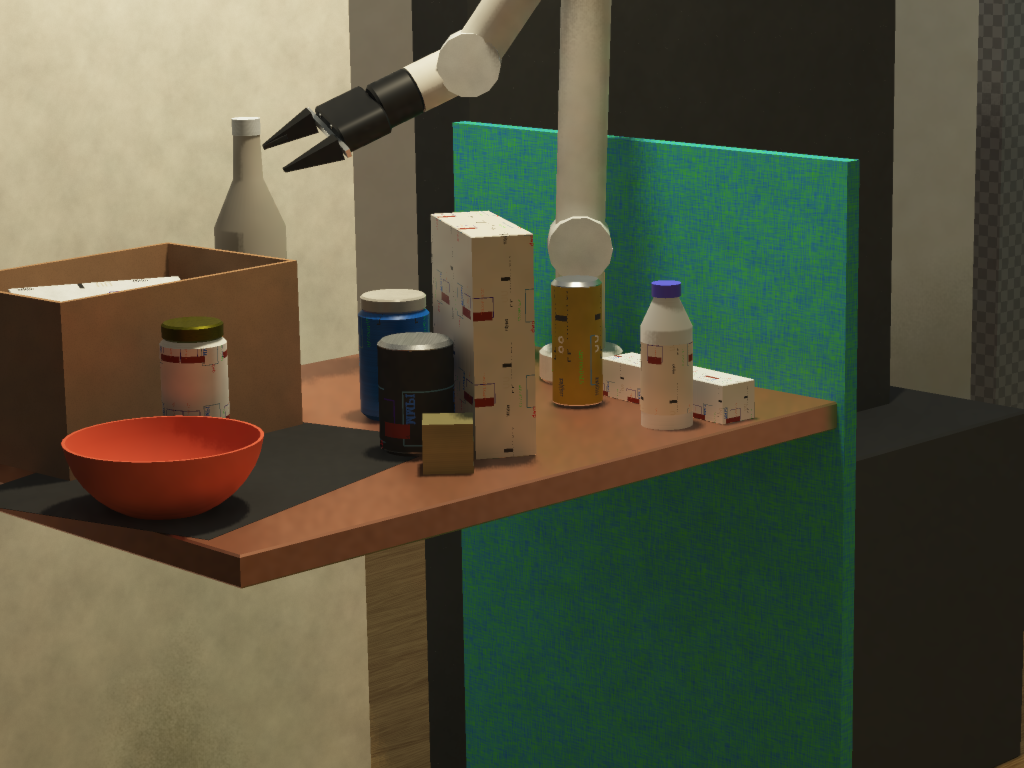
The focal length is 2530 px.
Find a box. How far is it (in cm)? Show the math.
Pixel: (488, 326)
Opposite edges: (481, 211), (487, 458)
Span in pixels = √((487 − 481)² + (458 − 211)²) = 247 px
Real span ≈ 25.5 cm
Depth = focal length × real span / span in pixels = 2530 × 25.5 / 247 = 261.2 cm
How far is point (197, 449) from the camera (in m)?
2.342
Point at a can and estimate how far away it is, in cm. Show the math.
Pixel: (577, 341)
Opposite edges: (576, 275), (578, 408)
Span in pixels = √((578 − 576)² + (408 − 275)²) = 133 px
Real span ≈ 13.9 cm
Depth = focal length × real span / span in pixels = 2530 × 13.9 / 133 = 264.4 cm
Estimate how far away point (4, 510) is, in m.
2.382
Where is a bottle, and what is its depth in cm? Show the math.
Pixel: (666, 360)
Opposite edges: (666, 280), (666, 429)
Span in pixels = 429 − 280 = 149 px
Real span ≈ 15.0 cm
Depth = focal length × real span / span in pixels = 2530 × 15.0 / 149 = 254.7 cm
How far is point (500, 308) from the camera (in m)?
2.411
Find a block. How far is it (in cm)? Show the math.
Pixel: (447, 443)
Opposite edges: (448, 413), (448, 473)
Span in pixels = 473 − 413 = 60 px
Real span ≈ 5.7 cm
Depth = focal length × real span / span in pixels = 2530 × 5.7 / 60 = 240.3 cm
